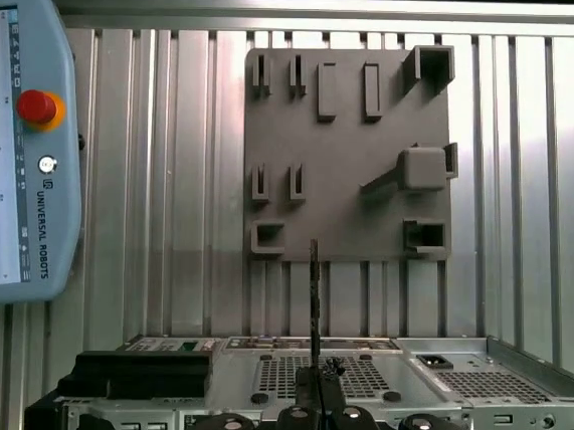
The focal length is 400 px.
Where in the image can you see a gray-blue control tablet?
(11, 174)

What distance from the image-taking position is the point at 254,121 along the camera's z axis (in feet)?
1.329

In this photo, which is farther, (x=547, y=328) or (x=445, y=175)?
(x=547, y=328)

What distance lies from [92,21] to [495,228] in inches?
18.47

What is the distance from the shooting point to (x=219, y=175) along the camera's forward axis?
0.406 metres

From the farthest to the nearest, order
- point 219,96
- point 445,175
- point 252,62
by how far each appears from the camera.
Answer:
point 219,96
point 252,62
point 445,175

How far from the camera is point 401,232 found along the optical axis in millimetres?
399

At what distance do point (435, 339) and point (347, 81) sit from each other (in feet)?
0.896

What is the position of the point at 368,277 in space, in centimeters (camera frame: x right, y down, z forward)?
(8.3, 6.4, 40.3)

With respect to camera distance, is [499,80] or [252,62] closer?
[252,62]

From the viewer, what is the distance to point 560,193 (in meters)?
0.410

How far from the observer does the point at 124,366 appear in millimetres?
258

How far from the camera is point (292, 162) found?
15.81 inches

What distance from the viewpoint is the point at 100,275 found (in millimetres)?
400

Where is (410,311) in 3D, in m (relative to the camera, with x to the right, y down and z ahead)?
(0.125, 0.098, 0.400)

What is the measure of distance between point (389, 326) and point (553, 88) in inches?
12.02

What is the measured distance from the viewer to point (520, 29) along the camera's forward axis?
16.51 inches

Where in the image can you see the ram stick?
(315, 294)

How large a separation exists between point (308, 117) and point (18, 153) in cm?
27.6
